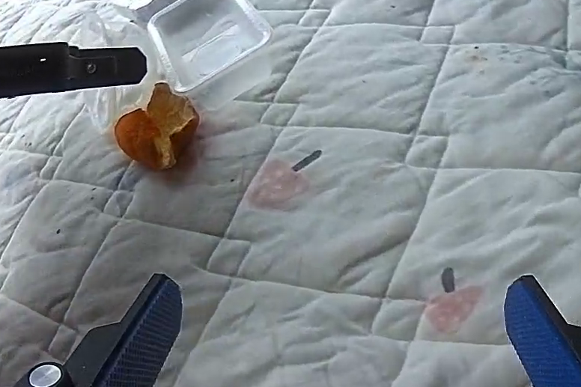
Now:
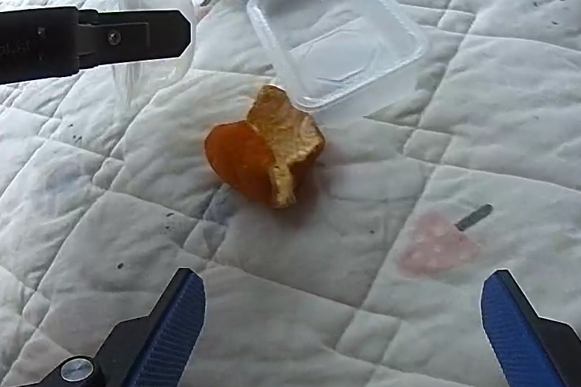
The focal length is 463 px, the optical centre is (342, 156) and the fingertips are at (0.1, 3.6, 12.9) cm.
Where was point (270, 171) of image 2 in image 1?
[156, 141]
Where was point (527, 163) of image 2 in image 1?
[354, 116]
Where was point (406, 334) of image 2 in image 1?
[254, 251]
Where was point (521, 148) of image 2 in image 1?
[349, 106]
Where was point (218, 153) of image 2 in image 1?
[122, 135]
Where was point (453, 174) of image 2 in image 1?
[295, 131]
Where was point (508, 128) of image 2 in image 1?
[340, 92]
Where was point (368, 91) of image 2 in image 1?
[227, 77]
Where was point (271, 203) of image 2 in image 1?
[159, 166]
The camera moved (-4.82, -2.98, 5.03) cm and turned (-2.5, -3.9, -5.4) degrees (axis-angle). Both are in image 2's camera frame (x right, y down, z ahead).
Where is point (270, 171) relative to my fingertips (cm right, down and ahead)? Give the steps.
Same point in image 1: (156, 141)
Lens distortion: too large to triangulate
Depth by eye ≈ 16.6 cm
Right of the camera = (x − centre x) × depth / focal length = (270 − 342) × 16.6 / 463 = -2.6 cm
Down from the camera = (y − centre y) × depth / focal length = (171 − 156) × 16.6 / 463 = 0.5 cm
From the fingertips = (right, down, depth) − fingertips = (-2.6, 0.5, 16.6) − (0.1, 3.6, 12.9) = (-2.7, -3.1, 3.7) cm
Would the fingertips close on that exact spot? no
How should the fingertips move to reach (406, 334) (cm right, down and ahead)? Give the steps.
Same point in image 1: (254, 251)
Lens distortion: small
Corrected for the turn = (254, 251) rotated by (2.5, 3.9, 5.4) degrees = (279, 222)
Disparity in x = 279 − 406 = -127 px
Pixels from centre = 279 − 342 = -63 px
Depth = (focal length × move right − pixels from centre × move ahead) / disparity = (463 × (-4.82) − (-63) × 5.03) / (-127) = (-2231.66 − (-316.89)) / (-127) = -1914.77 / (-127) = 15.1 cm
Right of the camera ≈ 2.2 cm
Down from the camera ≈ 6.1 cm
From the fingertips = (right, down, depth) − fingertips = (2.2, 6.1, 15.1) − (0.1, 3.6, 12.9) = (2.1, 2.5, 2.2) cm
Would the fingertips close on that exact spot? no
